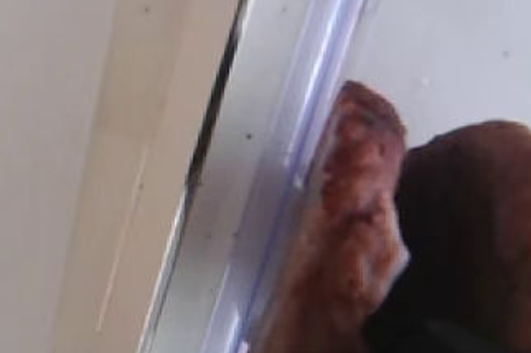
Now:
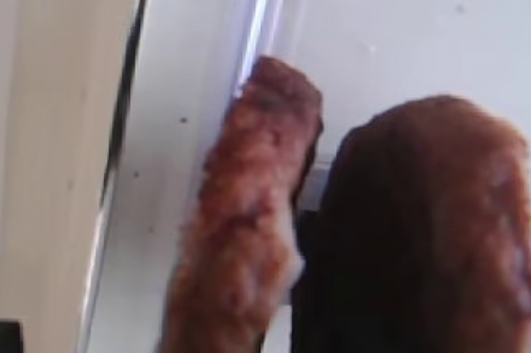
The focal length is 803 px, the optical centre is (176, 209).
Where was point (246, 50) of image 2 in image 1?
[315, 75]
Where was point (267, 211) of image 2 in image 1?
[381, 210]
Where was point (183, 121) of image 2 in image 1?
[249, 137]
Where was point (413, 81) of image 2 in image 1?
[460, 114]
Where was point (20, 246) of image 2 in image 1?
[89, 242]
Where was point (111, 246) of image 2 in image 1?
[171, 248]
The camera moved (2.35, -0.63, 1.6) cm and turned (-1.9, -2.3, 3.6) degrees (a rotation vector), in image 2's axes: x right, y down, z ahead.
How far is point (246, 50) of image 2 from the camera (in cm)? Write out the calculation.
Match in image 1: (315, 75)
Lens distortion: small
Corrected for the turn = (315, 75) rotated by (1.9, 2.3, -3.6) degrees = (340, 37)
Parallax in x = 340 - 246 = 94 px
Pixels from centre = 340 - 176 = 164 px
Depth = (focal length · move right - pixels from centre · move ahead) / parallax = (803 · 2.35 - 164 · 1.6) / 94 = (1887.05 - 262.4) / 94 = 1624.65 / 94 = 17.3 cm
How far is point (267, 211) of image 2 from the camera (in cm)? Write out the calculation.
Match in image 1: (381, 210)
Lens distortion: small
Corrected for the turn = (381, 210) rotated by (1.9, 2.3, -3.6) degrees = (415, 169)
Parallax in x = 415 - 267 = 148 px
Pixels from centre = 415 - 176 = 239 px
Depth = (focal length · move right - pixels from centre · move ahead) / parallax = (803 · 2.35 - 239 · 1.6) / 148 = (1887.05 - 382.4) / 148 = 1504.65 / 148 = 10.2 cm
